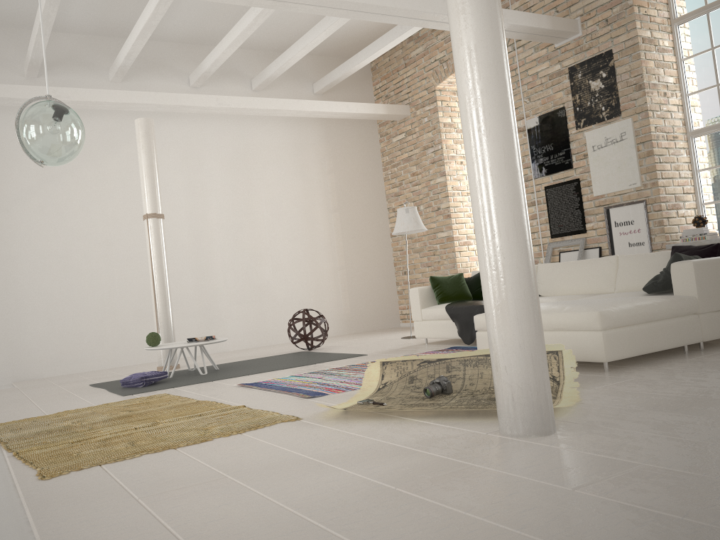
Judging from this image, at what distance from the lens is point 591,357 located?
447 cm

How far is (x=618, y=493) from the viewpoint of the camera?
211 centimetres

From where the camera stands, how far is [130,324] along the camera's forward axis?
8629 millimetres

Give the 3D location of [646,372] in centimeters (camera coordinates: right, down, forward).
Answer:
(180, 65, 431)

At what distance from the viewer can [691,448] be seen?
8.40 feet

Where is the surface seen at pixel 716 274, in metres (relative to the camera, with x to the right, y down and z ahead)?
(2.63, 0.03, 5.14)

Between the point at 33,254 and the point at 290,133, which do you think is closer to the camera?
the point at 33,254

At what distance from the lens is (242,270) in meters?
9.68

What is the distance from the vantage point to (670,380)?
157 inches

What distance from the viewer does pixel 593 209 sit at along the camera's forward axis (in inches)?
318

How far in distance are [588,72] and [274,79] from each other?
4.42 meters

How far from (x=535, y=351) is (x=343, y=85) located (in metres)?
8.98

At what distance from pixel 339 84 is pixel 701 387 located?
8.56 meters

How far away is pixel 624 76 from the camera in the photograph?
7.62 meters

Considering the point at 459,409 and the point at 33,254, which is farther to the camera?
the point at 33,254

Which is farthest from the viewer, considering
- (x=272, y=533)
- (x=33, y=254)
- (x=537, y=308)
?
(x=33, y=254)

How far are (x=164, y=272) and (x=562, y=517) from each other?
6.30 metres

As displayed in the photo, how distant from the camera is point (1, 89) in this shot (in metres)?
7.12

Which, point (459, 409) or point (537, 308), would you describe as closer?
point (537, 308)

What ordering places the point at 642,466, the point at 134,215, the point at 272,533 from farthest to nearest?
the point at 134,215 > the point at 642,466 > the point at 272,533

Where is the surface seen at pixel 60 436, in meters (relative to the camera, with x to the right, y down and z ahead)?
(-1.87, 1.05, 3.76)

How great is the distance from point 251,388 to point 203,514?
3055 mm

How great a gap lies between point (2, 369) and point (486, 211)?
282 inches
